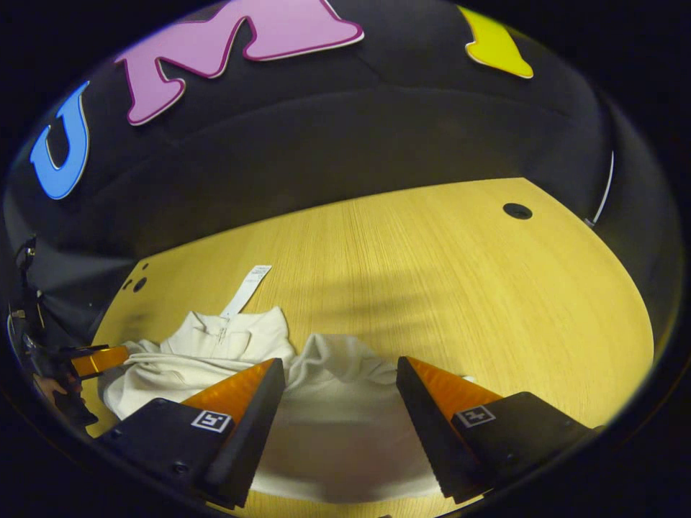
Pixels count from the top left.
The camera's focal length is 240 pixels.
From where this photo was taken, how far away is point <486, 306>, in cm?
From the lens, point <486, 306> is about 20.9 centimetres away.
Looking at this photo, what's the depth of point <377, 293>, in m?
From the lens, point <377, 293> is about 0.259 metres away.
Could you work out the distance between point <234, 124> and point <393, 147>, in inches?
The straight-line distance between point <234, 124> and point <393, 147> is 10.8 inches.
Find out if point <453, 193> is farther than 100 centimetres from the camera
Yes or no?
No.
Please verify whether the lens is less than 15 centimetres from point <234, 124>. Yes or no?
No.
